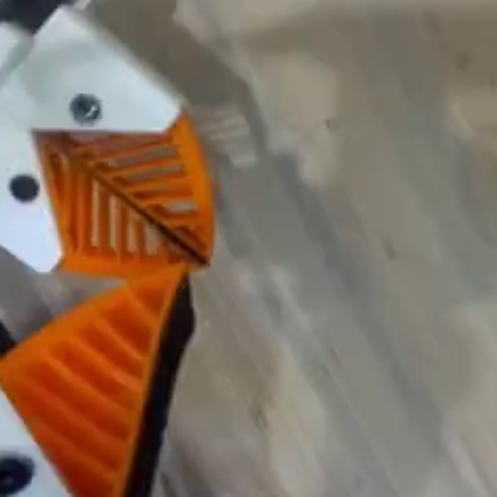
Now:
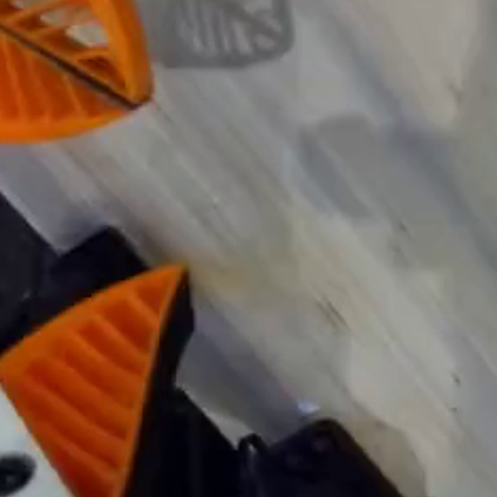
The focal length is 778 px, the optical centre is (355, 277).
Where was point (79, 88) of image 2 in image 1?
[166, 244]
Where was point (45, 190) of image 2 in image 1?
[18, 286]
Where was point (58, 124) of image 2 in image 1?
[143, 266]
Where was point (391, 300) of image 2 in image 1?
[313, 412]
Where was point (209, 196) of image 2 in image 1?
hidden
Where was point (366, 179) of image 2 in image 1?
[309, 311]
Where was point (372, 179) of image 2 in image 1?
[314, 311]
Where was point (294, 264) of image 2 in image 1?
[235, 374]
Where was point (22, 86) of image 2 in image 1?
[120, 237]
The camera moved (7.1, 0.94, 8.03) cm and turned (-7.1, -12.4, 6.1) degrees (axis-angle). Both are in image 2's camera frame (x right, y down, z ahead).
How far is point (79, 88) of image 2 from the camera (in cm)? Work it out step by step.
Same point in image 1: (166, 244)
Lens distortion: small
Without the rotation = (166, 244) rotated by (7.1, 12.4, -6.1) degrees = (329, 160)
Parallax in x = 329 − 79 = 250 px
Pixels from centre = 329 − 355 = -26 px
Depth = (focal length × move right − pixels from centre × move ahead) ÷ parallax = (778 × 7.1 − (-26) × 8.03) ÷ 250 = (5523.8 − (-208.78)) ÷ 250 = 5732.58 ÷ 250 = 22.9 cm
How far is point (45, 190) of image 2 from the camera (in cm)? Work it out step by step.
Same point in image 1: (18, 286)
Lens distortion: small
Without the rotation = (18, 286) rotated by (7.1, 12.4, -6.1) degrees = (200, 217)
Parallax in x = 200 − 45 = 155 px
Pixels from centre = 200 − 355 = -155 px
Depth = (focal length × move right − pixels from centre × move ahead) ÷ parallax = (778 × 7.1 − (-155) × 8.03) ÷ 155 = (5523.8 − (-1244.65)) ÷ 155 = 6768.45 ÷ 155 = 43.7 cm
